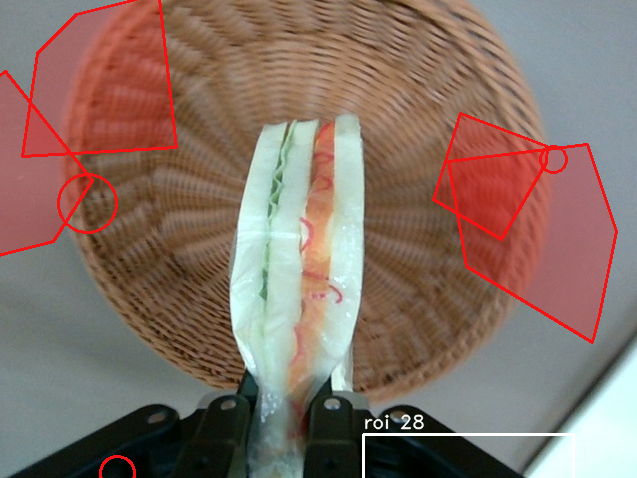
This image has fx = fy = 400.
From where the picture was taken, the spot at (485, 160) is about 0.236 m away.
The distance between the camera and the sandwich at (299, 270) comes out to 0.141 m.
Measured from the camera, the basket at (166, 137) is 0.274 m away.
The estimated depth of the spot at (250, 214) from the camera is 0.151 m.
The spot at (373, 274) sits 0.295 m from the camera.
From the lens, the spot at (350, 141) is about 0.167 m away.
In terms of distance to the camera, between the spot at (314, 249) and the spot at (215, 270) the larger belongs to the spot at (215, 270).
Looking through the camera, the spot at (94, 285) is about 0.341 m away.
